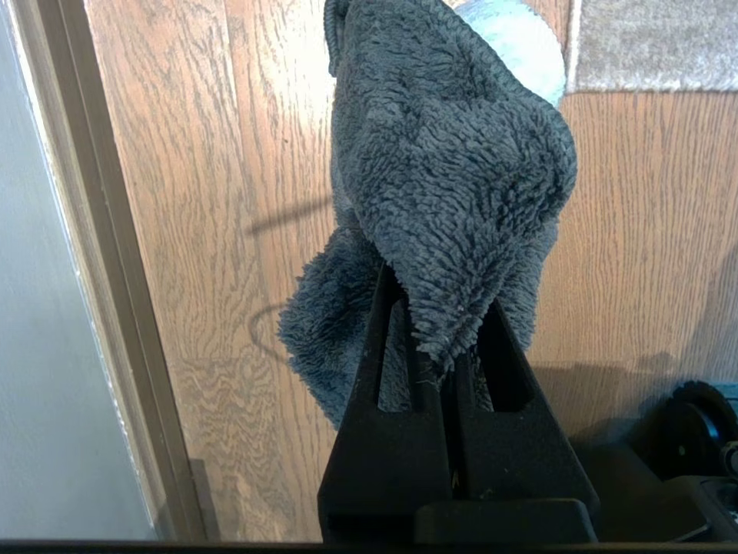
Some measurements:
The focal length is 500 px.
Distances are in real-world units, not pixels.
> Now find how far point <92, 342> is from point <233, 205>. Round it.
0.18 metres
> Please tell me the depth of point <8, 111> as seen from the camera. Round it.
0.36 metres
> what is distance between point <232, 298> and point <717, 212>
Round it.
0.48 metres
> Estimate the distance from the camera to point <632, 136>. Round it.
0.44 metres
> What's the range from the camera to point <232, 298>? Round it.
0.53 metres
